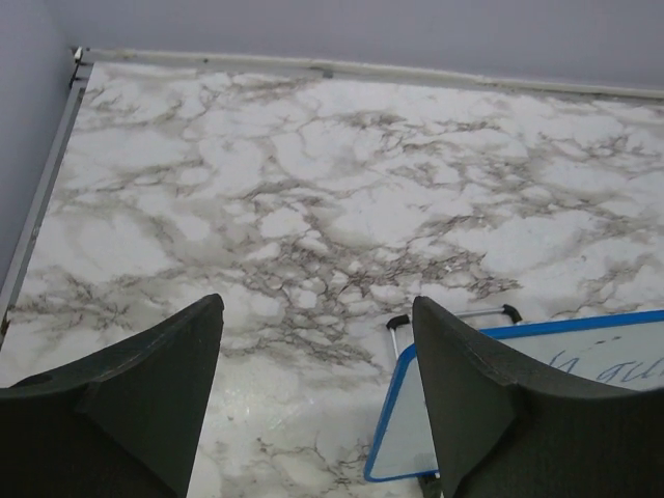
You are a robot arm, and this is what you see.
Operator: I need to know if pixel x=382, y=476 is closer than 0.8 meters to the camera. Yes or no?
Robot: yes
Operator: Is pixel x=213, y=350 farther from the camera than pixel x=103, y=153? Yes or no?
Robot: no
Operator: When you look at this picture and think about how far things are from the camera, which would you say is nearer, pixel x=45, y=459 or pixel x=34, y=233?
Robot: pixel x=45, y=459
